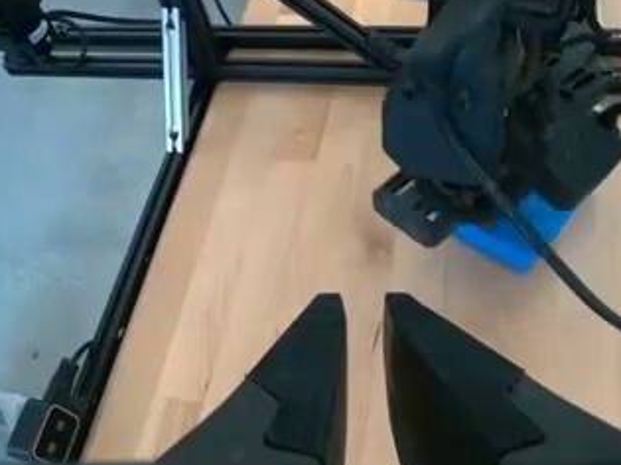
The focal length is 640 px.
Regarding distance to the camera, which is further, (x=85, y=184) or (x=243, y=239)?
(x=85, y=184)

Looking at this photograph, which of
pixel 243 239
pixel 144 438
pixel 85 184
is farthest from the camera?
pixel 85 184

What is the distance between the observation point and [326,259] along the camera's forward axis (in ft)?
1.98

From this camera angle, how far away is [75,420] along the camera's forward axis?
1.769 ft

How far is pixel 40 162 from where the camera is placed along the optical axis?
185.1 cm

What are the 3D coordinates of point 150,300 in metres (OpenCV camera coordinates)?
(-0.155, 0.066, 0.612)

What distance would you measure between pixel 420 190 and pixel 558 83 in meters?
0.11

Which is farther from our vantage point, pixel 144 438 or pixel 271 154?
pixel 271 154

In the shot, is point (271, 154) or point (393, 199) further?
point (271, 154)

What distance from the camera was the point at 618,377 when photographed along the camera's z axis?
0.50 m

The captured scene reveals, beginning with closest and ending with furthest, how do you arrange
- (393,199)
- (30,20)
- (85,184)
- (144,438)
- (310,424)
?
(310,424)
(393,199)
(144,438)
(30,20)
(85,184)

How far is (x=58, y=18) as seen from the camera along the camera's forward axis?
0.80 metres

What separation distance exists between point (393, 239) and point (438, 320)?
51.2 cm

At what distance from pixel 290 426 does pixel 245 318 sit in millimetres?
530

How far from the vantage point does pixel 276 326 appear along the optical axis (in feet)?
1.89

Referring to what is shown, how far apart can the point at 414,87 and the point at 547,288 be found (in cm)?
31.7

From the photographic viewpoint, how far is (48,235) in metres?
1.70

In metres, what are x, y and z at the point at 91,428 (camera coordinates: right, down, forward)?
(-0.193, 0.173, 0.556)

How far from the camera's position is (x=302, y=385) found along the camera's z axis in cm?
7.0

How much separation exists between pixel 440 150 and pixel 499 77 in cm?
4.7

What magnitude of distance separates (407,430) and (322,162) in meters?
0.58

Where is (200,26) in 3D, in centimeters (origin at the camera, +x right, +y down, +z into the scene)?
(-12.4, -23.1, 69.7)

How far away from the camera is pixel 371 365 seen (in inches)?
21.32
